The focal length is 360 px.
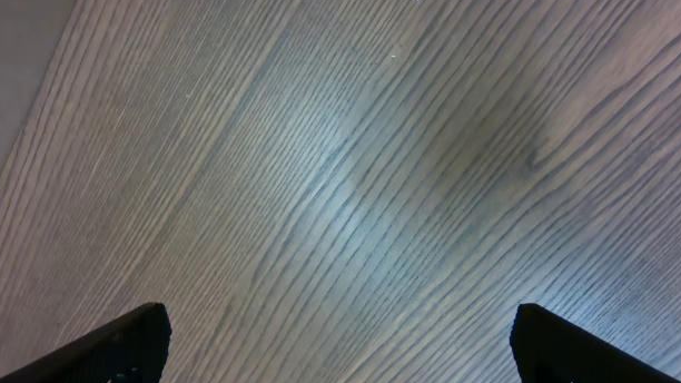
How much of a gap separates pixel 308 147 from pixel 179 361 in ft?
0.78

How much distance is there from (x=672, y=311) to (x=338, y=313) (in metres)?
0.24

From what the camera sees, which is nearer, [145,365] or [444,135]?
[145,365]

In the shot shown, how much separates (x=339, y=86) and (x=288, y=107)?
0.04 metres

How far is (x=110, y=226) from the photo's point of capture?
325mm

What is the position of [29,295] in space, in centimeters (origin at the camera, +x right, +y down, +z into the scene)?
(-31.2, 10.4, 35.4)

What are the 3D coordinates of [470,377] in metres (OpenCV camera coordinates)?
(0.104, 0.150, 0.290)

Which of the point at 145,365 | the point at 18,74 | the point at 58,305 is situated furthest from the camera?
the point at 58,305

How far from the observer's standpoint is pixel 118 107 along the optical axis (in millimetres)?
306

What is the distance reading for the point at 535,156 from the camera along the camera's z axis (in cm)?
25.7

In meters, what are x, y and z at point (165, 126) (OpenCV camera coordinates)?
(-0.148, -0.055, 0.301)

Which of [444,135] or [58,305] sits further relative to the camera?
[58,305]

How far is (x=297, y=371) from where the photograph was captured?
0.32 metres

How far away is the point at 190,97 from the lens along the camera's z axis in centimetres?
29.4

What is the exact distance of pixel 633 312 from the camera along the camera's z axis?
0.26m

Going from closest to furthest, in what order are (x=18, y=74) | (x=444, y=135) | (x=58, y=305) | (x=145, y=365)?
(x=145, y=365) → (x=444, y=135) → (x=18, y=74) → (x=58, y=305)

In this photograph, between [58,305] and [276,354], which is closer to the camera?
[276,354]

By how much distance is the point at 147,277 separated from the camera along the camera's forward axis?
32.7cm

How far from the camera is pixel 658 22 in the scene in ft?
0.77

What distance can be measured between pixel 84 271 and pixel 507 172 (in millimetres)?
385

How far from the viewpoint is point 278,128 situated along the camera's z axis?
0.935 feet

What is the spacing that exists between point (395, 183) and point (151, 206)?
0.699 ft

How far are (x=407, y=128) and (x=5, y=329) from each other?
0.45 meters
